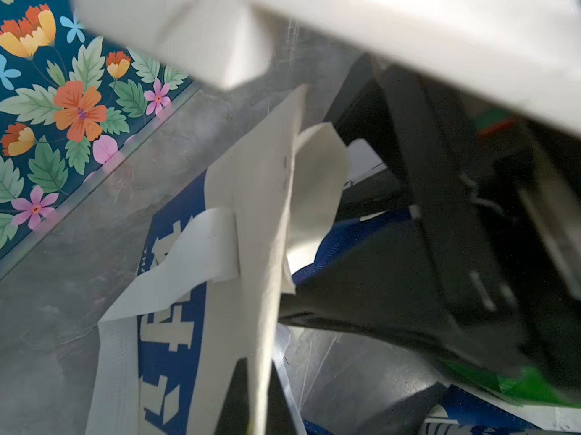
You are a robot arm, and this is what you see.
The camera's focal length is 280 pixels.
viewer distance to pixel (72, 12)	28.6 centimeters
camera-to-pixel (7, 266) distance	32.3 centimeters
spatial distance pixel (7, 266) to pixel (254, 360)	43.5 centimeters
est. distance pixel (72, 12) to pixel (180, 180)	21.9 centimeters
